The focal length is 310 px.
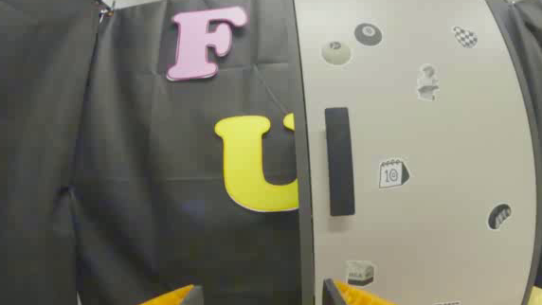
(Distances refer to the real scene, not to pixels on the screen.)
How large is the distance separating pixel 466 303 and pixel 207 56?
42.04 inches

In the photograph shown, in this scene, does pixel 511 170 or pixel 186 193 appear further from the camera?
pixel 186 193

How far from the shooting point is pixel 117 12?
3.586ft

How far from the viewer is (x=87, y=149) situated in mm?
913

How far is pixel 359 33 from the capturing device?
39.6 centimetres

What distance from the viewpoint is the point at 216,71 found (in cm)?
98.6

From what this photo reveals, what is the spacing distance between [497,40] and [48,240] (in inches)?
49.22

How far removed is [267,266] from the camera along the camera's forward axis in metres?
0.82

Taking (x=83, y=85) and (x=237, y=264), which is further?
(x=83, y=85)

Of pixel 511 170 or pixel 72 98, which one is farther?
pixel 72 98

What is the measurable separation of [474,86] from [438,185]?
176 mm

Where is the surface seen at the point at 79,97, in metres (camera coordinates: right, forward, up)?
(-0.716, 0.948, 0.224)

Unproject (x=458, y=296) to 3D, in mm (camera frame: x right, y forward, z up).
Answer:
(267, 326, -240)

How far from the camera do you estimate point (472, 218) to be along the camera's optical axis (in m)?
0.34

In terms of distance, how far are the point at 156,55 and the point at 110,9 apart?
1.526 feet

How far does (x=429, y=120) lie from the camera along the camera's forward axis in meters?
0.36

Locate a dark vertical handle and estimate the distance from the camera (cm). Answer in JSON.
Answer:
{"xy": [339, 160], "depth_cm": 35.0}

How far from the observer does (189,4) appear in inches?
43.02

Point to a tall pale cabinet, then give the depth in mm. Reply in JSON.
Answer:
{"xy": [418, 160], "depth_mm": 356}
